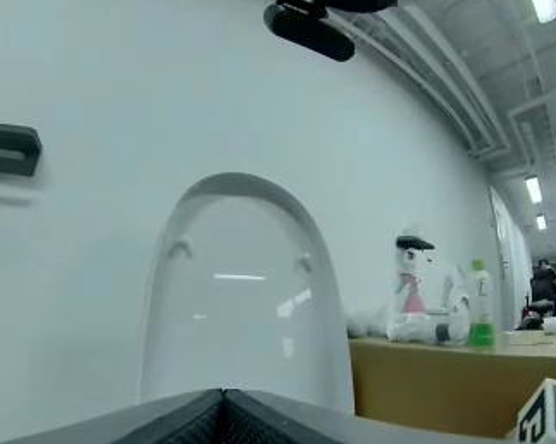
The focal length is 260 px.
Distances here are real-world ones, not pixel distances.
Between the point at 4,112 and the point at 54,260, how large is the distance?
1.724 feet

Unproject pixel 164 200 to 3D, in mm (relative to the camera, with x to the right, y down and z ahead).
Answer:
(-340, -73, 740)

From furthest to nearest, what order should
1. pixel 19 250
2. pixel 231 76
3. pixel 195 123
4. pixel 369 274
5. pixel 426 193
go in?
1. pixel 426 193
2. pixel 369 274
3. pixel 231 76
4. pixel 195 123
5. pixel 19 250

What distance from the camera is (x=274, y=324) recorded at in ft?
1.562

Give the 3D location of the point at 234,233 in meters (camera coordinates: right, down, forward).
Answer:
(-0.086, 0.022, 0.520)

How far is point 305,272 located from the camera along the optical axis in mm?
559

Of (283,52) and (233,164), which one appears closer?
(233,164)

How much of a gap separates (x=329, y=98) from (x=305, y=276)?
4.027ft

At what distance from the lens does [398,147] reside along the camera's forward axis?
5.882 feet

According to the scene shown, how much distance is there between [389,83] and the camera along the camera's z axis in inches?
82.94

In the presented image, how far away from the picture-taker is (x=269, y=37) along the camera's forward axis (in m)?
1.340

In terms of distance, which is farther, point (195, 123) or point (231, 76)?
point (231, 76)

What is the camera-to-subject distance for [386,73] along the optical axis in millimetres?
2151

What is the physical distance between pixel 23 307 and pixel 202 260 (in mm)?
508

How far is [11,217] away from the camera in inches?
18.54

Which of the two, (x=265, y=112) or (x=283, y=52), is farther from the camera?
(x=283, y=52)

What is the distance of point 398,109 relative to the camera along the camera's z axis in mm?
2018

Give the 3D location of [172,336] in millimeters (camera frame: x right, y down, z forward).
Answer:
(-169, 188, 373)

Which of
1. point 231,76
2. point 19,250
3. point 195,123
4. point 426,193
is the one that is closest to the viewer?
point 19,250

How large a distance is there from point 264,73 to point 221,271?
1092 mm

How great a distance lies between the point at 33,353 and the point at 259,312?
58.8cm

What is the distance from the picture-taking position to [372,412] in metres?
0.399

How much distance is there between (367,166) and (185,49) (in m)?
1.075
